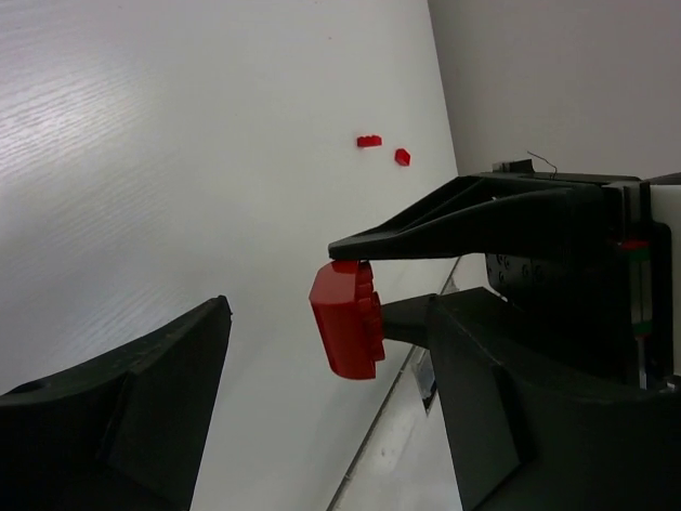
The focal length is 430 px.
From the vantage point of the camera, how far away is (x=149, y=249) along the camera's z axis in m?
0.282

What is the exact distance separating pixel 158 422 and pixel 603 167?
81.1 centimetres

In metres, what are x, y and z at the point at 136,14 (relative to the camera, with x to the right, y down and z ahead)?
(-0.129, -0.153, 0.267)

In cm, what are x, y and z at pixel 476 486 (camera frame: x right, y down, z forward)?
(3.1, 5.2, 9.4)

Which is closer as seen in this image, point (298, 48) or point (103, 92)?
point (103, 92)

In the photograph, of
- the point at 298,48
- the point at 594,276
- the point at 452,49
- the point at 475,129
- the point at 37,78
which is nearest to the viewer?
the point at 594,276

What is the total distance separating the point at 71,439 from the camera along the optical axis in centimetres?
6.4

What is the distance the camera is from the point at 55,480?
63mm

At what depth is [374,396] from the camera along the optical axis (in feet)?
1.786

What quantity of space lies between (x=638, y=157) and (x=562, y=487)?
2.586ft

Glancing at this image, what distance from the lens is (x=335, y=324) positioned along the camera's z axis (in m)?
0.155

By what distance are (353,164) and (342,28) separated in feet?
0.469

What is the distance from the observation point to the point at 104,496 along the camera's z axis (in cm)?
7.4

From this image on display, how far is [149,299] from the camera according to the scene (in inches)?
11.14

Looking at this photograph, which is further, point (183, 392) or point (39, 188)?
point (39, 188)

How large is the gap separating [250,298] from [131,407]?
280mm

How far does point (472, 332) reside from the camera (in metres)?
0.106

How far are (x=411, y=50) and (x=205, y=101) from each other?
1.268 ft

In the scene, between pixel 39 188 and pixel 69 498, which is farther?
pixel 39 188

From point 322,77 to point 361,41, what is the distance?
0.315 ft

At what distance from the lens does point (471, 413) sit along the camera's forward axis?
0.320 feet

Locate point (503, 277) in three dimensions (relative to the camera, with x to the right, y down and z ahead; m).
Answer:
(0.078, 0.011, 0.202)

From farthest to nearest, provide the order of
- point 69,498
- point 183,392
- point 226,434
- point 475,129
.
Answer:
point 475,129
point 226,434
point 183,392
point 69,498
